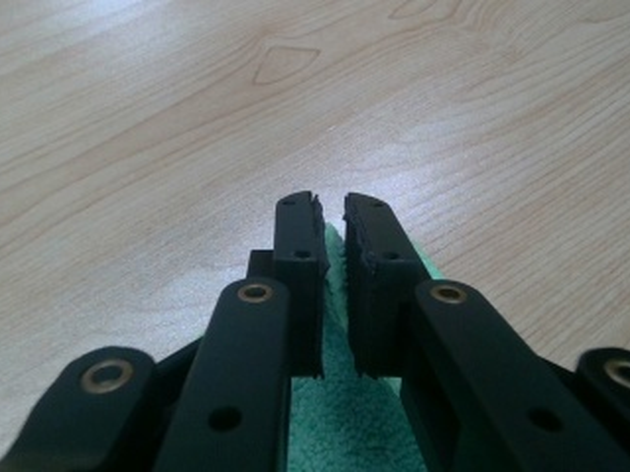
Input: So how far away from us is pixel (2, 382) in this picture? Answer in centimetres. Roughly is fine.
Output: 11
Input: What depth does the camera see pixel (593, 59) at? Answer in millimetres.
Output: 186
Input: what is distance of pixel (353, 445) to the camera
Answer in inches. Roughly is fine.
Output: 4
